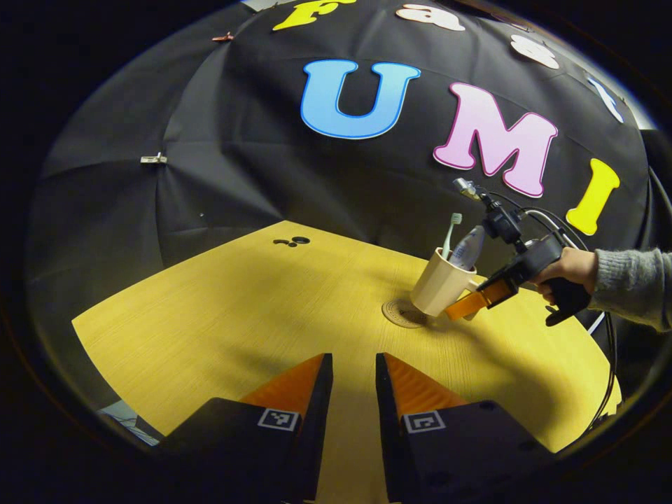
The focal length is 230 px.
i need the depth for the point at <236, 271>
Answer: 0.426 m
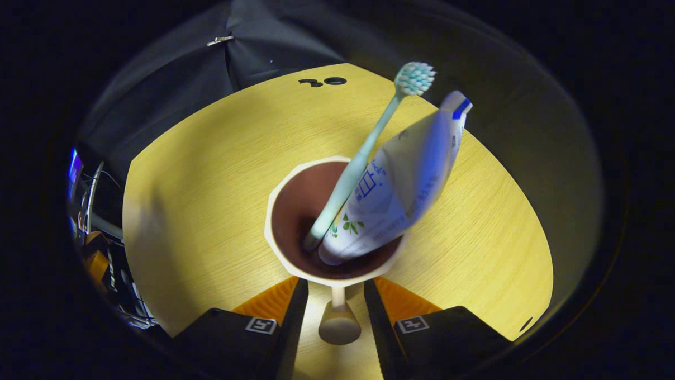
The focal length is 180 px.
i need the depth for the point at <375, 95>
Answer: 0.323 m
